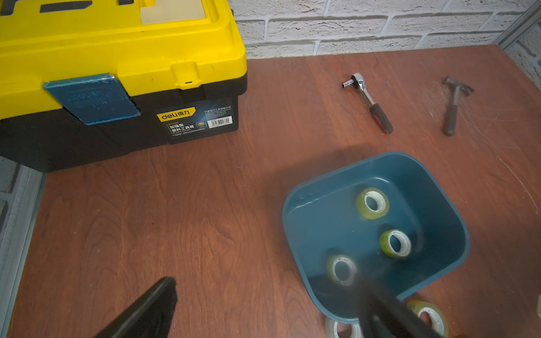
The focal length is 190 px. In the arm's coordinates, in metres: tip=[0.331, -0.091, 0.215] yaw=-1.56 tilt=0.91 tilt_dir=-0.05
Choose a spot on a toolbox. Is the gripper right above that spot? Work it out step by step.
Toolbox: pixel (124, 75)
Where the gripper would land: (256, 273)
Offset right in the image ≈ -0.149 m
Offset up in the image ≈ 0.182 m
Image right, in the arm's axes = (cos(yaw), sin(yaw)) = (cos(-1.56), sin(-1.56)) = (0.011, -1.000)
Image up, in the arm's axes = (-sin(yaw), cos(yaw)) = (1.000, 0.011)
Move = offset right * image right + offset up * image up = -0.149 * (0.011, -1.000) + 0.182 * (1.000, 0.011) = (0.180, 0.151) m
Goal = tip + move = (0.331, -0.091) + (0.180, 0.151) = (0.511, 0.060) m
Length of the move = sqrt(0.180^2 + 0.151^2) = 0.235 m
Lined up (within 0.02 m)? 0.235 >= 0.02, so no
